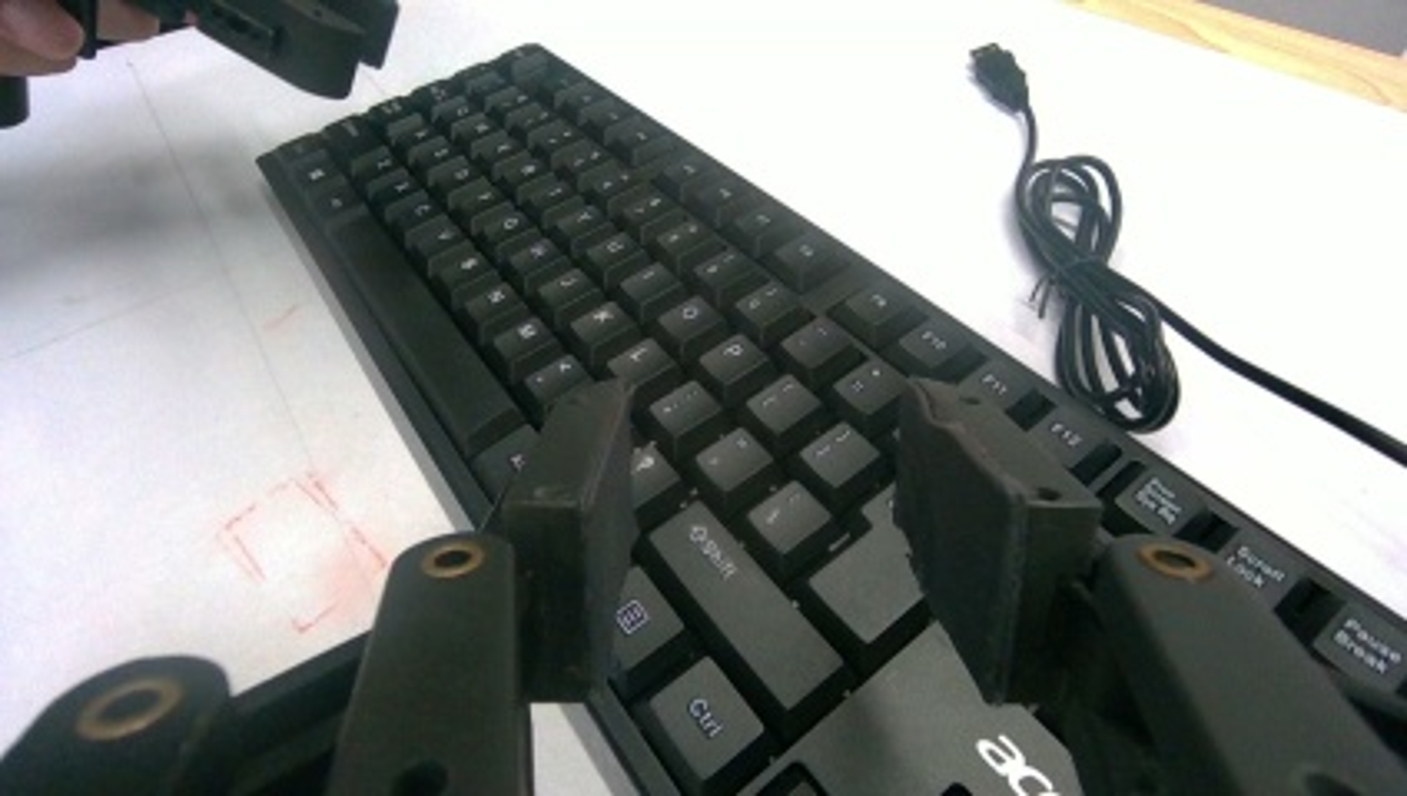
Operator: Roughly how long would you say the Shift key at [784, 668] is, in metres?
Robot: 0.048
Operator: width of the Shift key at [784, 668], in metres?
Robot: 0.018
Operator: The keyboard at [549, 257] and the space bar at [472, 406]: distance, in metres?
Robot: 0.057
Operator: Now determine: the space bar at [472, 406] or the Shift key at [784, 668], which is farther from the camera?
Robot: space bar
